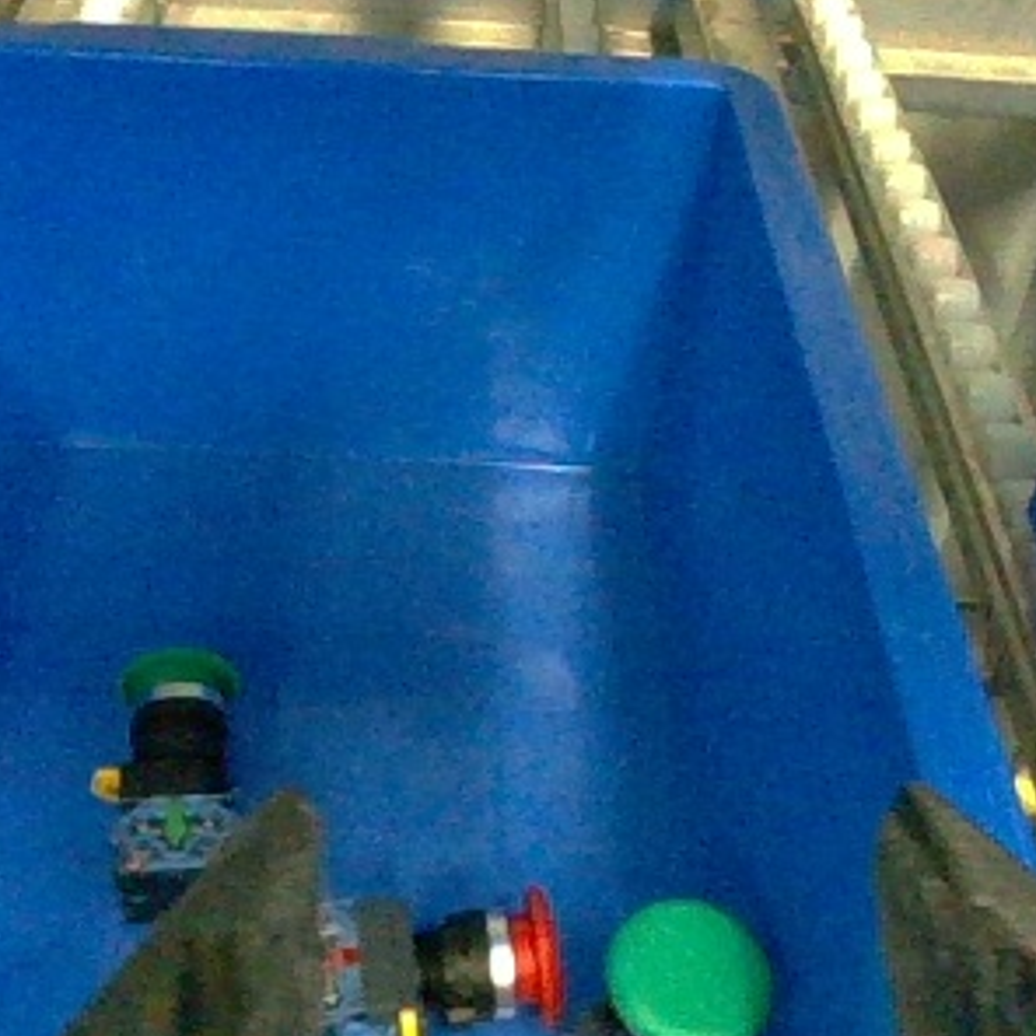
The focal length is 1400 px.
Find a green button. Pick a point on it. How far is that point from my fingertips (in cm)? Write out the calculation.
Where the fingertips would meet: at (580, 819), depth ~ 10.2 cm
Green button: at (687, 971), depth ~ 32.5 cm
Ahead = object depth - fingertip depth = 32.5 - 10.2 = 22.3 cm
Right of the fingertips ~ 4.5 cm
Down from the fingertips ~ 8.3 cm
Straight-line distance = sqrt(ahead**2 + right**2 + down**2) = sqrt(22.3**2 + 4.5**2 + 8.3**2) = 24.2 cm
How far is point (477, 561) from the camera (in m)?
0.523
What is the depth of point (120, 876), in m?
0.377
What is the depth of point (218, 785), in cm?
40.4
